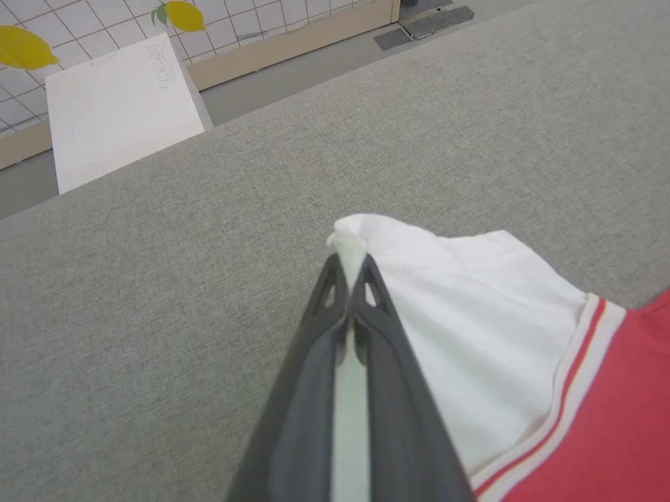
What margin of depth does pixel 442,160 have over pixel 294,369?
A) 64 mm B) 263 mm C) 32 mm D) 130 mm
D) 130 mm
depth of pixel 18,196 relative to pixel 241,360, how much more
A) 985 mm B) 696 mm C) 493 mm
C) 493 mm
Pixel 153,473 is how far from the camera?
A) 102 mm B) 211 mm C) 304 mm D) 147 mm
D) 147 mm
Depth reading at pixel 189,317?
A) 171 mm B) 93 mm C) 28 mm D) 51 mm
A) 171 mm
